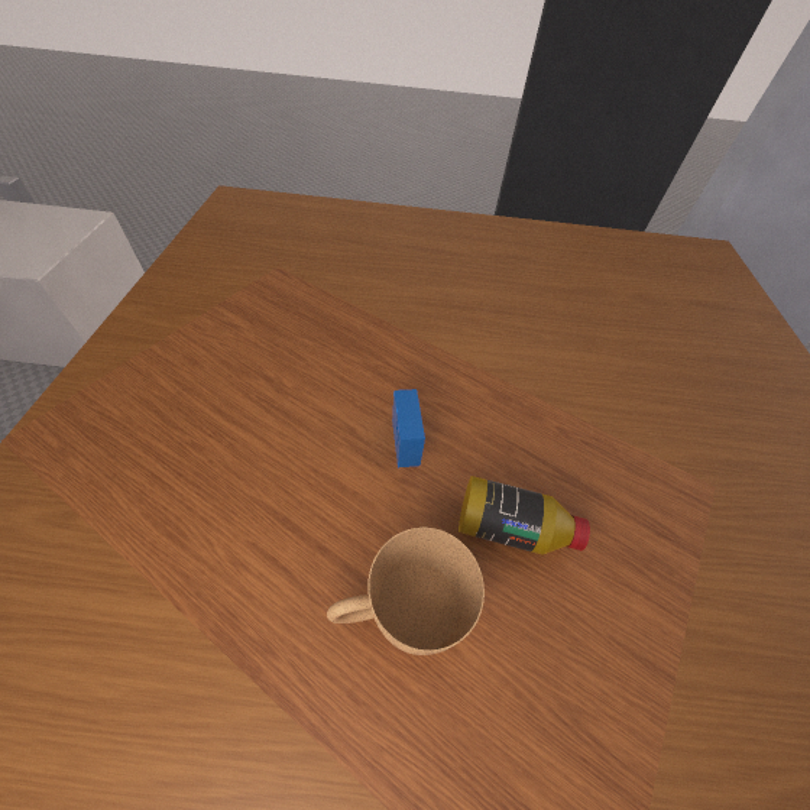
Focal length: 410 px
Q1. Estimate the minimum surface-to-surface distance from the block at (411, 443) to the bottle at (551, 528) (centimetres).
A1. 5.5

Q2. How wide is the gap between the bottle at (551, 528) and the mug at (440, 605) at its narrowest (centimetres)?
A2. 3.1

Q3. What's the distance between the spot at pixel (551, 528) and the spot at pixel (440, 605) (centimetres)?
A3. 12.0

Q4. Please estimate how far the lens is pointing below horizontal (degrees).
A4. 52

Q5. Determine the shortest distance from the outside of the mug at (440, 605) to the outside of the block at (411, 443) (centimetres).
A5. 9.8

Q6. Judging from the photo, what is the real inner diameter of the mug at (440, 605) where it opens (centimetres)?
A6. 8.5

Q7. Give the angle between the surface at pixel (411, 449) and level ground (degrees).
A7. 90

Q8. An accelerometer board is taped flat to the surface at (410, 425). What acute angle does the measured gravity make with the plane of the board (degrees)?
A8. 90

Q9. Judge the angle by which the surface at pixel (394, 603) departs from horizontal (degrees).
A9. 0

